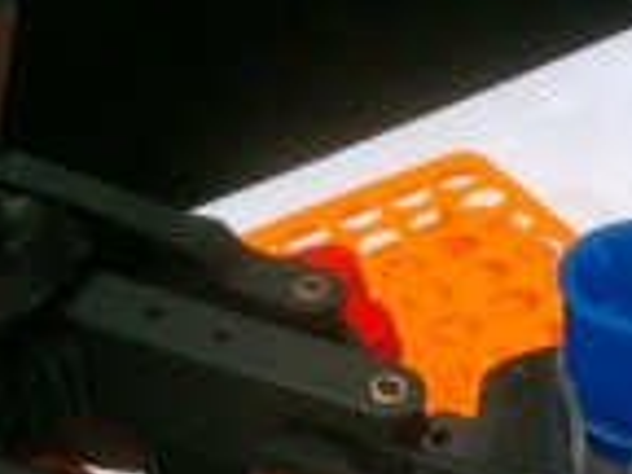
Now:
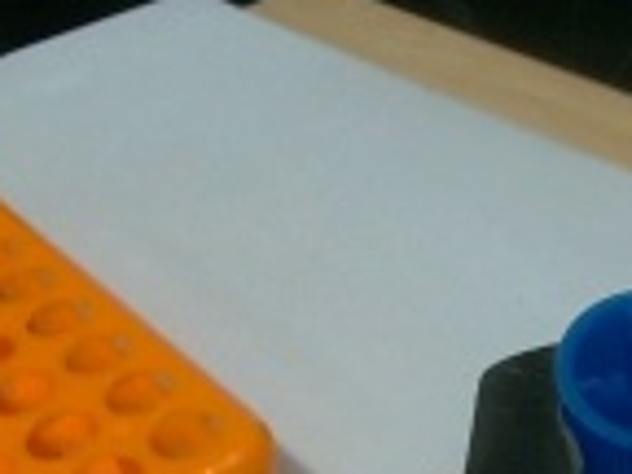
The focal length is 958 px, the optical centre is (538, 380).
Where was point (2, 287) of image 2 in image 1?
hidden
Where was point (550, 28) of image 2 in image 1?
out of view
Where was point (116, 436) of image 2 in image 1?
out of view
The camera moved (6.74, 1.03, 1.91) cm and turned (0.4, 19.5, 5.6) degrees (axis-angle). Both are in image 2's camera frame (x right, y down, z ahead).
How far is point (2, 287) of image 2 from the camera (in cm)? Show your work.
In image 1: hidden, so can't triangulate
Depth by eye ≈ 29.1 cm
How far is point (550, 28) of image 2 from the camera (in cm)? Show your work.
In image 1: out of view, so can't triangulate
Depth by eye ≈ 160.5 cm
